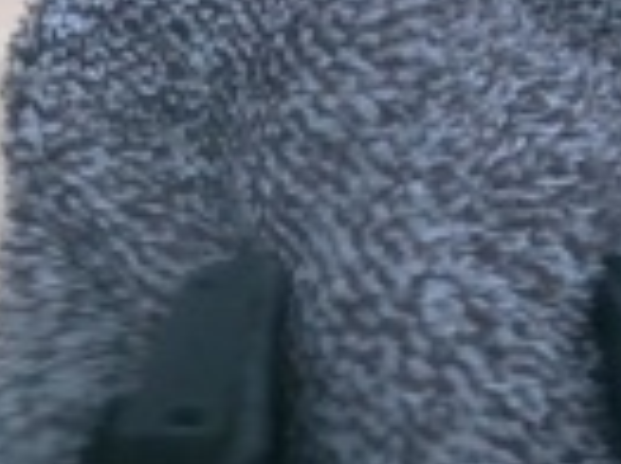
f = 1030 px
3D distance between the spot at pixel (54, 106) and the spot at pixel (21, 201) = 1.3 cm
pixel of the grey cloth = (566, 68)
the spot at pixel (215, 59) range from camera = 12.0 cm
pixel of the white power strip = No white power strip in this image
